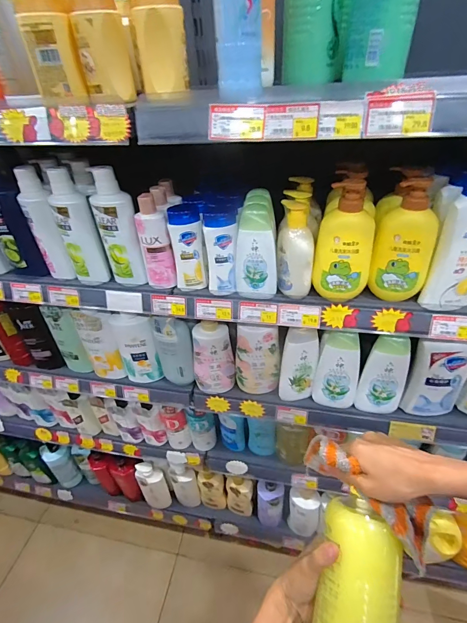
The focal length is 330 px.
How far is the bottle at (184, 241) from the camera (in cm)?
59.0
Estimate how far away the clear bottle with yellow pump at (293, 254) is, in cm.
54.7
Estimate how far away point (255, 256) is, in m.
0.536
